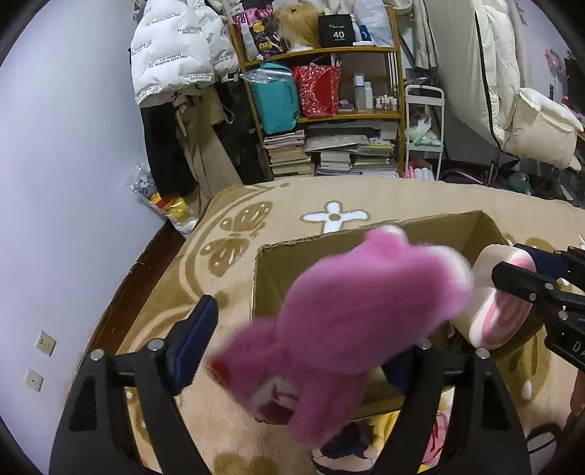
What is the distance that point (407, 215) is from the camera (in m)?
0.360

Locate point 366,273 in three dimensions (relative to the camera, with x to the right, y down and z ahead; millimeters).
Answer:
(26, 12, 73)

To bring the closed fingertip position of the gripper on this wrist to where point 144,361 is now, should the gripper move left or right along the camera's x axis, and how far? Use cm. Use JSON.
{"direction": "left", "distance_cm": 5.1}

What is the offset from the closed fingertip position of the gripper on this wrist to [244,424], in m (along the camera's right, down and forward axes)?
(-0.048, 0.164, 0.046)

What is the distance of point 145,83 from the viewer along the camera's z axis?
1.572 feet

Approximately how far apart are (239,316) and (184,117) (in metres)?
0.892

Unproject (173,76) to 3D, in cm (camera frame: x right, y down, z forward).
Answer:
(-36.9, -51.6, 50.7)

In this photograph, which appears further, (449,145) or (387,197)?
(449,145)

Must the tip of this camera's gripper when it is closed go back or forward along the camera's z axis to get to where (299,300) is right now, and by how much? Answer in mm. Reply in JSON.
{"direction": "back", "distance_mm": 54}

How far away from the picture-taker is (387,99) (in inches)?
33.28

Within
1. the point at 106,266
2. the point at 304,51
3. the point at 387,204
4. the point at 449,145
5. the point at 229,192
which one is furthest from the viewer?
the point at 449,145

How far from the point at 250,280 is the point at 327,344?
25.3 cm

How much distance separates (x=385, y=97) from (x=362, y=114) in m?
0.163

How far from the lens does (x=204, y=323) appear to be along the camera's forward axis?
0.291 feet

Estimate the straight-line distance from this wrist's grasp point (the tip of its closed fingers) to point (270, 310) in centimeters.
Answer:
7.3

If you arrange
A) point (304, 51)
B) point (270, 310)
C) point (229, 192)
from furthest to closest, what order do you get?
1. point (304, 51)
2. point (229, 192)
3. point (270, 310)

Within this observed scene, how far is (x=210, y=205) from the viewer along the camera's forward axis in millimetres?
646

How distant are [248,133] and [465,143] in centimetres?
130.8

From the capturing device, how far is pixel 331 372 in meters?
0.069

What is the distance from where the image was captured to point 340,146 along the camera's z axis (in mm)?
1010

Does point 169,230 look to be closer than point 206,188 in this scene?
No

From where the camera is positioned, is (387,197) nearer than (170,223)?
Yes

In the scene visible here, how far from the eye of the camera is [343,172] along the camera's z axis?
108.1cm

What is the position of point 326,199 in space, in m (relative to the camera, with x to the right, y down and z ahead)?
(0.073, -0.077, 0.435)

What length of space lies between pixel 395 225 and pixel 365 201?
23.5 cm

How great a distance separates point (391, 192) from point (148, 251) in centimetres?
116.1

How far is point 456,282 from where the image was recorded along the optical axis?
0.057 m
